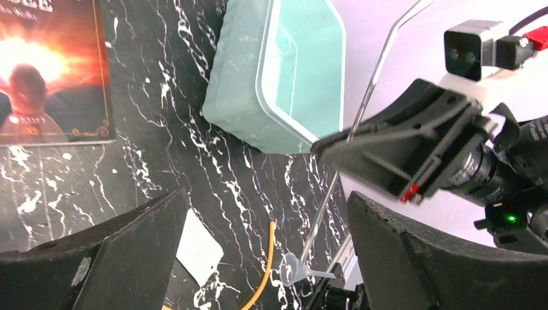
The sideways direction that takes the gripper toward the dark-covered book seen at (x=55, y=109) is left.
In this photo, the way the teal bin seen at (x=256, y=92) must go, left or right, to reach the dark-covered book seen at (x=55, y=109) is left.
